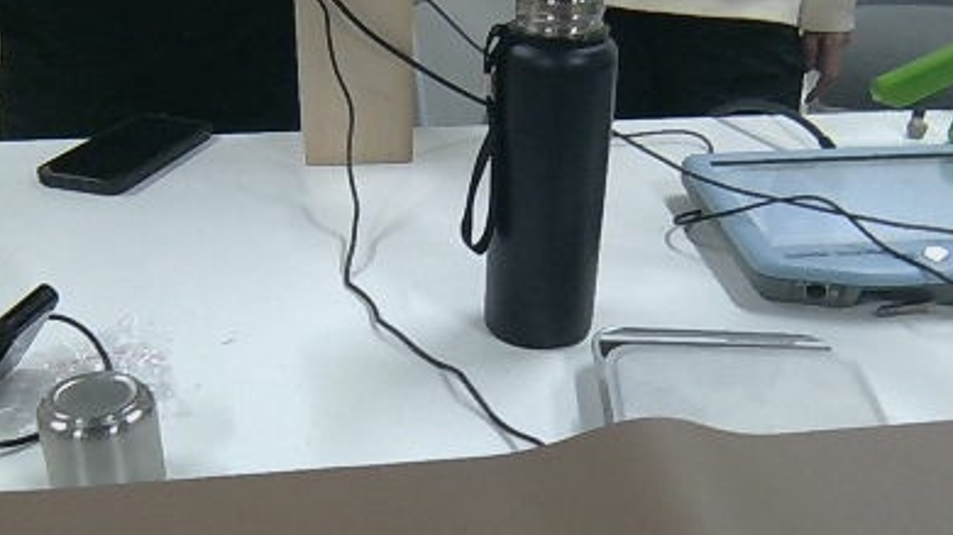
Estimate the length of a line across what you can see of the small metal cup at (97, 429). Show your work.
Real size ~ 5.4 cm
Endpoints: (41, 436), (157, 422)
Size in the image = sqrt((157 - 41)**2 + (436 - 422)**2) = 117 px
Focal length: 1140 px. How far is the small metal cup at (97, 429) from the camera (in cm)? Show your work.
Distance = focal length * real size / size in the image = 1140 * 5.4 / 117 = 52.6 cm
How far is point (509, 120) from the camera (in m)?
0.648
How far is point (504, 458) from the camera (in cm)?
42.9
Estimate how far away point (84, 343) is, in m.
0.696
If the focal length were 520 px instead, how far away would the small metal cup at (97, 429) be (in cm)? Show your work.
Distance = focal length * real size / size in the image = 520 * 5.4 / 117 = 24.0 cm
